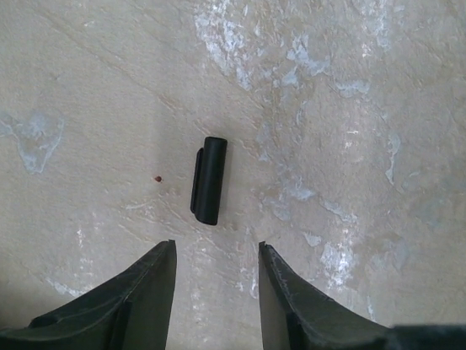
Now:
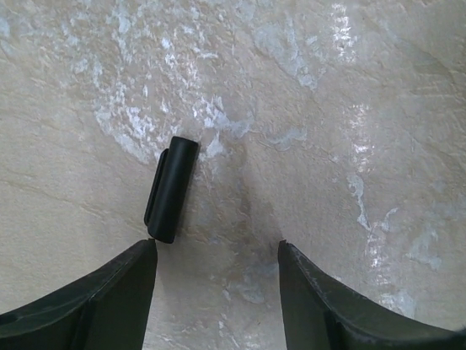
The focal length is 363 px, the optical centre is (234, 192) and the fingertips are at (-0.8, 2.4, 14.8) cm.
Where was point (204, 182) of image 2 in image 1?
[272, 105]
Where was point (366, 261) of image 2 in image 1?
[382, 208]
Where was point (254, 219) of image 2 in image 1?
[302, 148]
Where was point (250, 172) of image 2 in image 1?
[312, 107]
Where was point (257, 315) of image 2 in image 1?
[280, 230]
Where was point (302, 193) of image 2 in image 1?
[349, 138]
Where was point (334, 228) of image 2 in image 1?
[365, 174]
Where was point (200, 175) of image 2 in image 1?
[269, 98]
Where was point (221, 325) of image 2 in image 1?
[247, 231]
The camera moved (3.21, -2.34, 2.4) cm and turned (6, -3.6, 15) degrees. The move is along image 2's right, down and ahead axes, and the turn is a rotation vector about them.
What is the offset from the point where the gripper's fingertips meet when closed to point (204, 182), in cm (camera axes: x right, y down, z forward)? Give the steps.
Match in image 1: (272, 105)
Lens distortion: small
Corrected for the turn = (272, 105) rotated by (-6, 3.6, -15) degrees = (275, 134)
Disparity in x = 275 - 204 = 71 px
Pixels from centre = 275 - 234 = 41 px
Depth = (focal length * move right - pixels from centre * move ahead) / disparity = (363 * 3.21 - 41 * 2.4) / 71 = (1165.23 - 98.4) / 71 = 1066.83 / 71 = 15.0 cm
Right of the camera = (x - centre x) * depth / focal length = (204 - 234) * 15.0 / 363 = -1.2 cm
Down from the camera = (y - centre y) * depth / focal length = (182 - 192) * 15.0 / 363 = -0.4 cm
From the fingertips = (right, down, depth) - fingertips = (-1.2, -0.4, 15.0) - (-0.8, 2.4, 14.8) = (-0.4, -2.8, 0.2) cm
Between the fingers? no
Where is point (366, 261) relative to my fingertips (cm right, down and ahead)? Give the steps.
Match in image 1: (382, 208)
Lens distortion: small
Corrected for the turn = (382, 208) rotated by (-6, 3.6, -15) degrees = (414, 204)
Disparity in y = 204 - 261 = -57 px
Pixels from centre = 204 - 192 = 12 px
Depth = (focal length * move down - pixels from centre * move ahead) / disparity = (363 * (-2.34) - 12 * 2.4) / (-57) = (-849.42 - 28.8) / (-57) = -878.22 / (-57) = 15.4 cm
Right of the camera = (x - centre x) * depth / focal length = (366 - 234) * 15.4 / 363 = 5.6 cm
Down from the camera = (y - centre y) * depth / focal length = (261 - 192) * 15.4 / 363 = 2.9 cm
From the fingertips = (right, down, depth) - fingertips = (5.6, 2.9, 15.4) - (-0.8, 2.4, 14.8) = (6.4, 0.5, 0.6) cm
Between the fingers? no
